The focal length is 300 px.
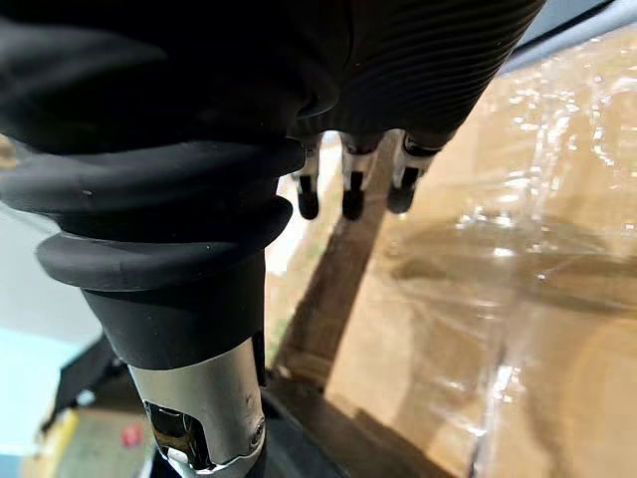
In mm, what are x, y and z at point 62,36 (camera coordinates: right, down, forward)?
(-33, -29, 39)

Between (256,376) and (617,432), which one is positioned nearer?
(256,376)

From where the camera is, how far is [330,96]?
2.75 inches

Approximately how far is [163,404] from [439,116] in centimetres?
11.5

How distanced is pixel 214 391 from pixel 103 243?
4.9 centimetres

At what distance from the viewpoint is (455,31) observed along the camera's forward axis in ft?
0.202

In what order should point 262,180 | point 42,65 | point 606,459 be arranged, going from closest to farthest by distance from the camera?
1. point 42,65
2. point 262,180
3. point 606,459

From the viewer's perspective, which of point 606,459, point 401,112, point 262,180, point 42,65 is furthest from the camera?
point 606,459

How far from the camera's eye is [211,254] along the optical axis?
2.45 inches

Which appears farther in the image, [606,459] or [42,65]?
[606,459]

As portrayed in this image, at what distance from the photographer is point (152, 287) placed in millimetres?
60

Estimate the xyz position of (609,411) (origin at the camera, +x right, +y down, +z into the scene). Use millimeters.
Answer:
(163, 88, 159)

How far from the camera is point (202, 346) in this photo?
0.075 metres

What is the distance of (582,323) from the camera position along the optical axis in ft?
0.591

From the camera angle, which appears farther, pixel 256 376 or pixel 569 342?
pixel 569 342

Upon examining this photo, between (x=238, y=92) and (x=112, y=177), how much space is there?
0.084 ft

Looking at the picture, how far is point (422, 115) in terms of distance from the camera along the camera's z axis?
0.302ft

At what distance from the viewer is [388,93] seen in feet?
0.260

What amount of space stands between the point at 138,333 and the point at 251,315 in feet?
0.091

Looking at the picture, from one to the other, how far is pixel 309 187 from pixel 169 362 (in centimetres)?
10.9

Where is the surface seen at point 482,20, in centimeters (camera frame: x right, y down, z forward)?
(3.5, -4.7, 6.1)

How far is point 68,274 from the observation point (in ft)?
0.197
